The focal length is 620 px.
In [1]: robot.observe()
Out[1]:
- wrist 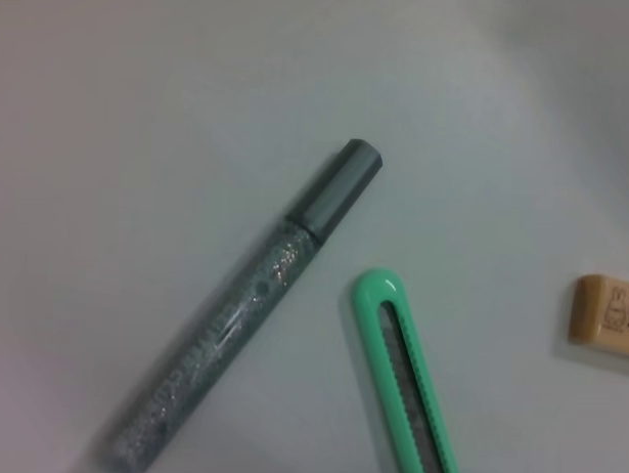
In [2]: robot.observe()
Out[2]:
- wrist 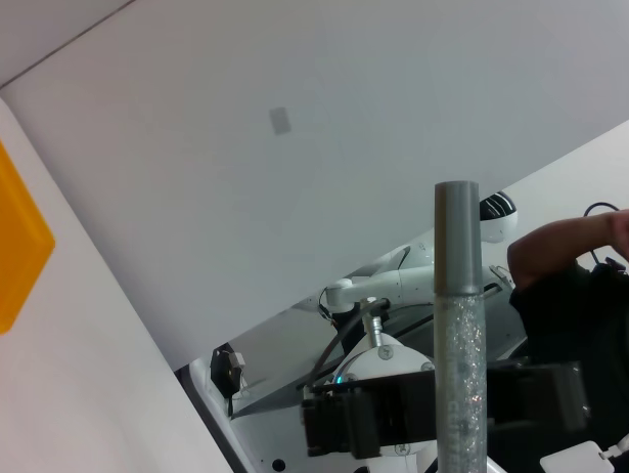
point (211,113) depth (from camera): 29.1 inches
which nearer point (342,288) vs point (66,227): point (66,227)
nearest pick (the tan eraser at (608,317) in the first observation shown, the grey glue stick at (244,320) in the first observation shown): the grey glue stick
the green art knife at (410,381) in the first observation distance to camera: 7.5 inches
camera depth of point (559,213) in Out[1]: 8.4 inches
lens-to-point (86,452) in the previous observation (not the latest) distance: 6.6 inches
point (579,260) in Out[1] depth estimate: 8.4 inches
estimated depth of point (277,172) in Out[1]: 7.5 inches
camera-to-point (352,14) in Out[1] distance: 8.0 inches
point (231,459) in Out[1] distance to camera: 7.0 inches
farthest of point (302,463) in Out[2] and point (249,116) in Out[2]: point (302,463) in Out[2]
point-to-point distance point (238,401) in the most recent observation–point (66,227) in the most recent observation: 62.4 inches
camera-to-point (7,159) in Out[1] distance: 6.7 inches
